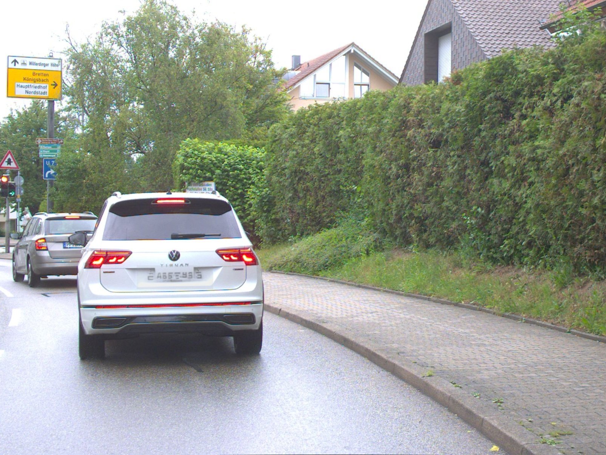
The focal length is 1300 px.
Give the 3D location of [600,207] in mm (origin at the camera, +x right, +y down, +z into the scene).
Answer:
(3213, -215, 13979)

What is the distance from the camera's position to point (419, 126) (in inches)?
858

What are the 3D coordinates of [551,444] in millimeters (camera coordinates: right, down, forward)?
(1459, 1265, 7607)

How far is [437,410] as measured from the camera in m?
9.58

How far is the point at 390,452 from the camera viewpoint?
8001mm

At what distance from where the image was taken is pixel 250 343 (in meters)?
12.3

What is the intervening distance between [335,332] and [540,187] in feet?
11.4

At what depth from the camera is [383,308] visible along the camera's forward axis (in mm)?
17575

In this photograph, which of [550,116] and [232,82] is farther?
[232,82]

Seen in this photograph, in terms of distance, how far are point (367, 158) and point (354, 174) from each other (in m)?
0.99

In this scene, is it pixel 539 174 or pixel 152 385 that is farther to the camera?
pixel 539 174

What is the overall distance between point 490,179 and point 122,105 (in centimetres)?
2688

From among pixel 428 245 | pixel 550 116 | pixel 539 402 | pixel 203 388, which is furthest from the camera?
pixel 428 245

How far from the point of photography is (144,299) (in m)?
11.9

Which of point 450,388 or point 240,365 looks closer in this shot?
point 450,388

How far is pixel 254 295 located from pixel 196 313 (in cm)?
57

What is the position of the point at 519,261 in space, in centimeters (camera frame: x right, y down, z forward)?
(299, 47, 1786)

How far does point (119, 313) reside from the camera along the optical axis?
11.9m

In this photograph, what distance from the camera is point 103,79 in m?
44.0

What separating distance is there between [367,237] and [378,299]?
6242 millimetres

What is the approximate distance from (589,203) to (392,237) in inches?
405

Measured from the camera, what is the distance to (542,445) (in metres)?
7.64

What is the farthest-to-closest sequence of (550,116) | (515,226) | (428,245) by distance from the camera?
1. (428,245)
2. (515,226)
3. (550,116)
